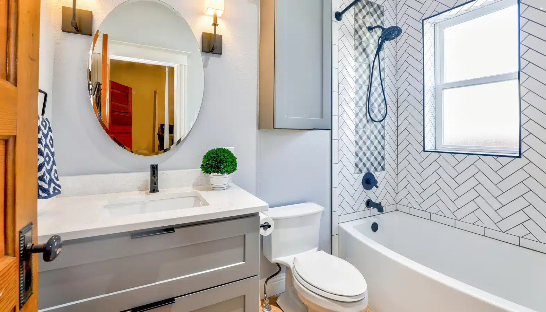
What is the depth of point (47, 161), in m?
0.976
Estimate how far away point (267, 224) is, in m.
1.374
